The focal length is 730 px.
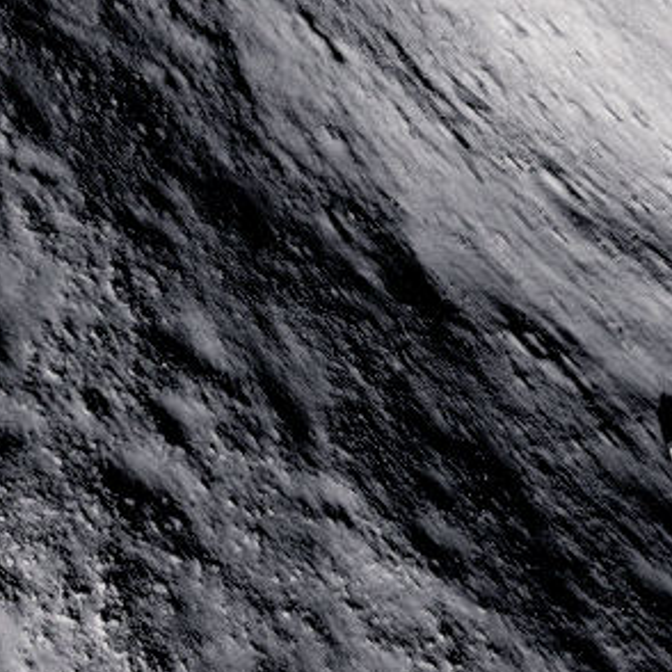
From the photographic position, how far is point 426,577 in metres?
9.52

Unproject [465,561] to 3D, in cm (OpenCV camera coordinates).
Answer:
(154, 280, 1018)

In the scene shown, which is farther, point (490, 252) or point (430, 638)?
point (490, 252)

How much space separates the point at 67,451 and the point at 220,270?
4.27 m

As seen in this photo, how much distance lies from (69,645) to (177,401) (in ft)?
10.2

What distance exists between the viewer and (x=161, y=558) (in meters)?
7.37

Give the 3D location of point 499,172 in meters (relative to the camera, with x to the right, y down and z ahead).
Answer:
(4.73, -5.04, 22.58)

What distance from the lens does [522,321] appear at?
1645 centimetres

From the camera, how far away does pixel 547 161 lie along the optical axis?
25615mm

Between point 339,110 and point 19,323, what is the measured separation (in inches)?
496

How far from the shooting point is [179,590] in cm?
729

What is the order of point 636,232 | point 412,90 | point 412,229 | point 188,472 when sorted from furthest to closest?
point 636,232 > point 412,90 > point 412,229 > point 188,472

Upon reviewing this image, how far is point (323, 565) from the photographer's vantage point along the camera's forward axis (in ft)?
28.5

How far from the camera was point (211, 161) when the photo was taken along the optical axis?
507 inches

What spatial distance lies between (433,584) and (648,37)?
38.8 metres

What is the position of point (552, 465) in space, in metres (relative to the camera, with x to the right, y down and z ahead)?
(3.41, 2.01, 13.16)

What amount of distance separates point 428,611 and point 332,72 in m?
15.1

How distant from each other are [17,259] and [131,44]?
6971mm

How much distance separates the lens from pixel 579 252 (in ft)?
71.0

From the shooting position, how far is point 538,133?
27.1 metres

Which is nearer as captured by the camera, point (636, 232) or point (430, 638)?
point (430, 638)

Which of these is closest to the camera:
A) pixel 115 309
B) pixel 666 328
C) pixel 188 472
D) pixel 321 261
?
pixel 188 472

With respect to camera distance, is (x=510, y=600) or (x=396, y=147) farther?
(x=396, y=147)
